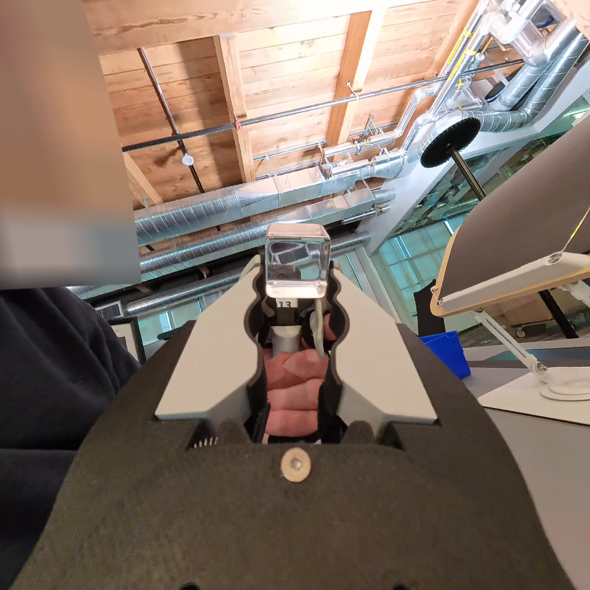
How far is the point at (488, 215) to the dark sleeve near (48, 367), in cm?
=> 68.8 cm.
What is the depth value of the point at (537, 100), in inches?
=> 107.6 in.
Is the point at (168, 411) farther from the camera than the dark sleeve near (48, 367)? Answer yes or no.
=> No.
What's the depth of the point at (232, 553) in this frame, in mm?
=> 39 mm.
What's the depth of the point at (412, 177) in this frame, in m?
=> 3.784 m.
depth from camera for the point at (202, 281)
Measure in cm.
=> 497.7 cm.
